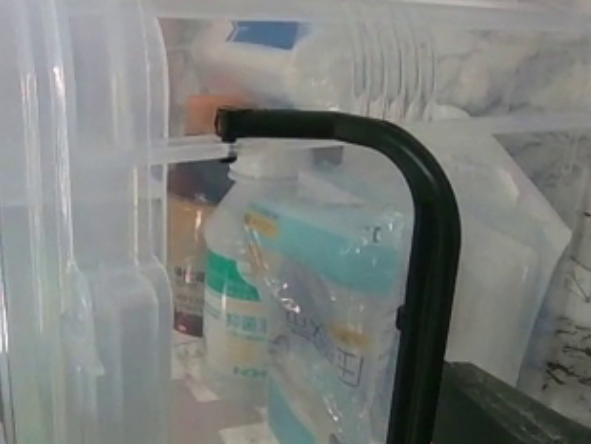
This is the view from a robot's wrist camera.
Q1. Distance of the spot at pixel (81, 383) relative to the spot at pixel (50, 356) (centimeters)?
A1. Around 0.7 centimeters, point to point.

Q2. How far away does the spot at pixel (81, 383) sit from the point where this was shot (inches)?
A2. It's roughly 4.5 inches from the lens.

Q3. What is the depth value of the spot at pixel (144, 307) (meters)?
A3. Looks like 0.111 meters.

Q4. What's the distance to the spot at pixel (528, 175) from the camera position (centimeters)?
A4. Close to 18.7 centimeters.

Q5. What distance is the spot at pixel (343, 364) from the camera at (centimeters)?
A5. Around 19.3 centimeters.

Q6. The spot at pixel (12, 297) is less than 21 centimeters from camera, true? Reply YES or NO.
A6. YES.

